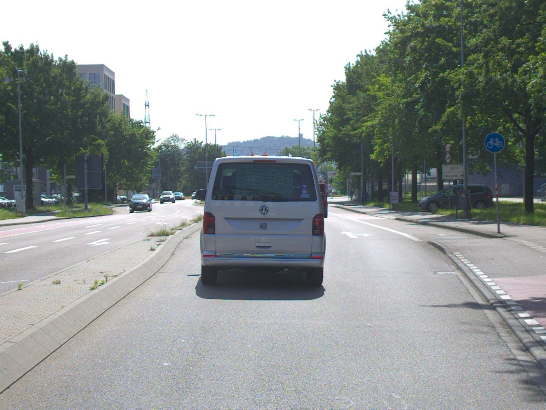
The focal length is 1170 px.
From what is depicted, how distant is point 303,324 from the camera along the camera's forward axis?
43.0 ft

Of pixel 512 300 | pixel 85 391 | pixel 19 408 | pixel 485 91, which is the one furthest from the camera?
pixel 485 91

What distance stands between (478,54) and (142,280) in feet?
133

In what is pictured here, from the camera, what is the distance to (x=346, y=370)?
9685mm

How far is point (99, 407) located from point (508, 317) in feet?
23.2

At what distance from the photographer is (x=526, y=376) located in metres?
9.86

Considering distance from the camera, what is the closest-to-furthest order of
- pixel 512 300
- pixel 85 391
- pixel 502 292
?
pixel 85 391
pixel 512 300
pixel 502 292

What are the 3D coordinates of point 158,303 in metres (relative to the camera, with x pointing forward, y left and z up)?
(15.10, 1.48, -1.27)

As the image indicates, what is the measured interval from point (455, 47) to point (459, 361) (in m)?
46.0

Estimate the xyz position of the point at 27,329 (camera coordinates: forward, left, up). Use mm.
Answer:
(10938, 2304, -1155)

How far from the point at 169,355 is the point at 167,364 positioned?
1.75ft

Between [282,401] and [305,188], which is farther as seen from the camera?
[305,188]

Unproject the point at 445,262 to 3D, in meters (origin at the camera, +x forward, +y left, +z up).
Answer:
(24.68, -3.64, -1.20)

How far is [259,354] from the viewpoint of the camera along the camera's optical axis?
10.7 m

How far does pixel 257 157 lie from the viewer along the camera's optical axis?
1662 cm

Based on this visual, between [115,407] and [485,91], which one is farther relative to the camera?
[485,91]

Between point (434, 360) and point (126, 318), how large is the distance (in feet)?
13.4

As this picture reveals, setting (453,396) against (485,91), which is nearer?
(453,396)

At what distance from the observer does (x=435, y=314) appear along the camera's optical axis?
14.3 m

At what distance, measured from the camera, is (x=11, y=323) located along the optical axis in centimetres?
1140

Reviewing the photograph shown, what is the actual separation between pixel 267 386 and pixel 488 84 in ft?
138

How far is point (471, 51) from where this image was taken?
173 ft

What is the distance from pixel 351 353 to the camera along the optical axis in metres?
10.8
